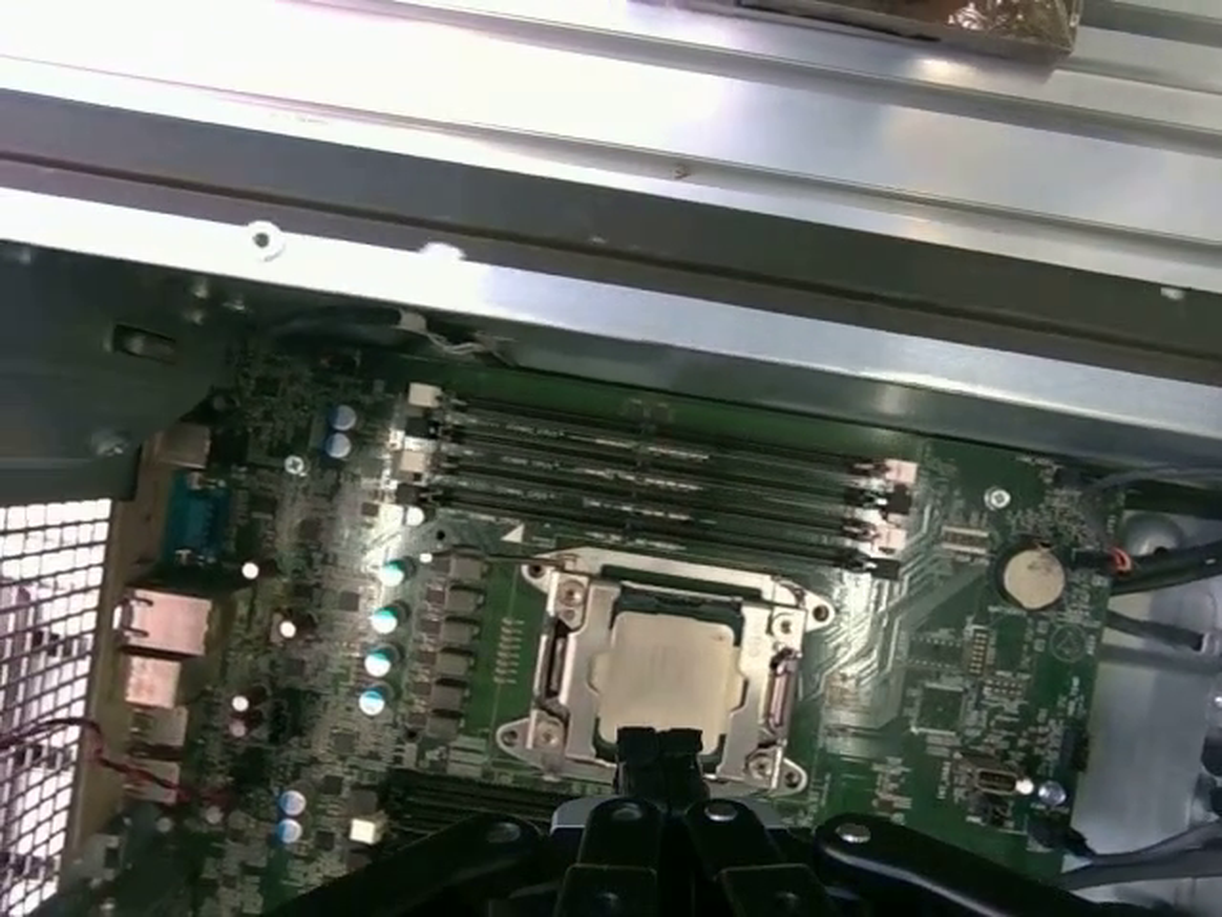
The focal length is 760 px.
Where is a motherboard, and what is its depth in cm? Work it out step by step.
Location: (443, 572)
Opposite edges: (126, 622), (1093, 681)
Size in the image = √((1093 − 126)² + (681 − 622)²) = 969 px
Real size ≈ 30.4 cm
Depth = focal length × real size ÷ size in the image = 760 × 30.4 ÷ 969 = 23.8 cm
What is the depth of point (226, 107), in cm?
26.7
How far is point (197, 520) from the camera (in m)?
0.238
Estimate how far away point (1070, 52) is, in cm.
26.4
